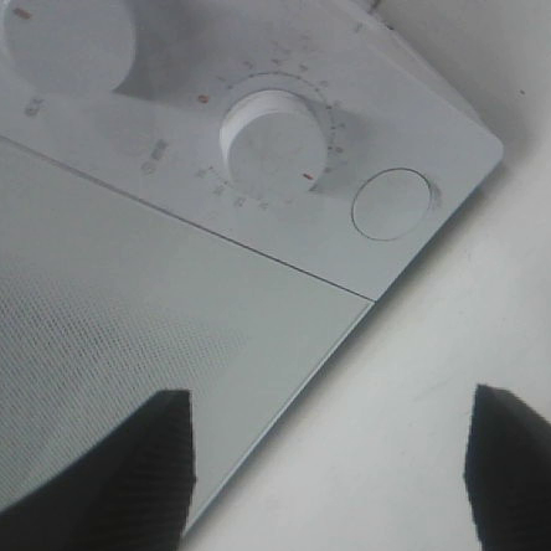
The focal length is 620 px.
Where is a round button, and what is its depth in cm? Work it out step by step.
Position in the image: (392, 204)
Edge pixels: (362, 233), (420, 175)
Apparent span = √((420 − 362)² + (233 − 175)²) = 82 px
Real span ≈ 3.5 cm
Distance = focal length × real span ÷ apparent span = 620 × 3.5 ÷ 82 = 26.5 cm
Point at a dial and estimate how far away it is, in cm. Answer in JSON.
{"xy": [70, 46], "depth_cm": 18.3}
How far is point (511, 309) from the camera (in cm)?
25.0
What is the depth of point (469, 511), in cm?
23.2
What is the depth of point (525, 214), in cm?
26.3
